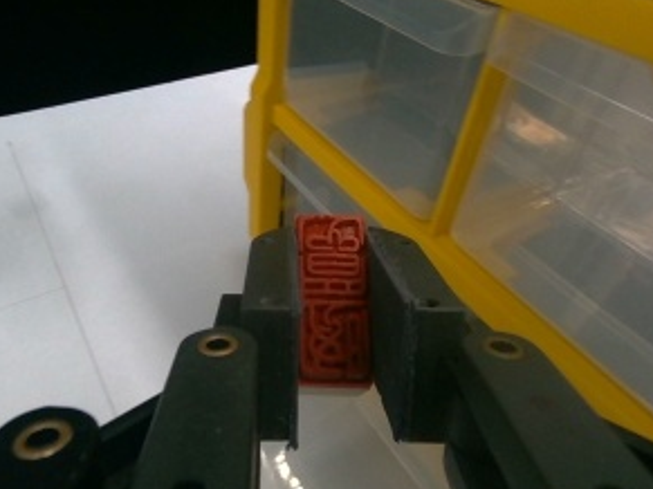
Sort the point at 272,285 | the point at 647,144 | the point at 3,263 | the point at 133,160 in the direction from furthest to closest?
the point at 133,160 > the point at 3,263 > the point at 647,144 > the point at 272,285

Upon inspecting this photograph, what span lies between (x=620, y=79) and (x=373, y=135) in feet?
0.313

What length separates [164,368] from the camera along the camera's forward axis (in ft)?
0.881

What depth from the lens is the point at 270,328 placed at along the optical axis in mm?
74

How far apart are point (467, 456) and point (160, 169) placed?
383mm

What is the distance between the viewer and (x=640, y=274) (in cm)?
13.4

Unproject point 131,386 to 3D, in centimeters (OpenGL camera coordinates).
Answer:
(-10.7, -7.8, -25.9)

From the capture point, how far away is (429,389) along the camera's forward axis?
7.6cm

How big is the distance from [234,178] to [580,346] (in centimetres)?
30.8

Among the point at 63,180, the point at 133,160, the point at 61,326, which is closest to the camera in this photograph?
the point at 61,326

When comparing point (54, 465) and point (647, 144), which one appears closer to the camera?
point (54, 465)

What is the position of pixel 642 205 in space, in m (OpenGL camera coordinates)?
(0.079, 0.010, -0.129)

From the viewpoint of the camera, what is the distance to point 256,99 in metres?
0.258

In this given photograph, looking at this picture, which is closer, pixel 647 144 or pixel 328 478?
pixel 647 144

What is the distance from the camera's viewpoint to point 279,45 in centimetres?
23.6

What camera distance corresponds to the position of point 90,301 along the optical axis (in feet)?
0.972

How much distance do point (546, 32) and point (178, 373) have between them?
12.5 cm

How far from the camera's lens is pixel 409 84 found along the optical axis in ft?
0.580

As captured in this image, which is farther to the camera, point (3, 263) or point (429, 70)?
point (3, 263)

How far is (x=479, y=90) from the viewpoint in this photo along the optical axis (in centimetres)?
15.0

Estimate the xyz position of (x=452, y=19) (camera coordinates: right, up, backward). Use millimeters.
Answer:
(35, 63, -139)

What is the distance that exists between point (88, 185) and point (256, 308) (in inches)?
14.11

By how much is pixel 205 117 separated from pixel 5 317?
0.270 m
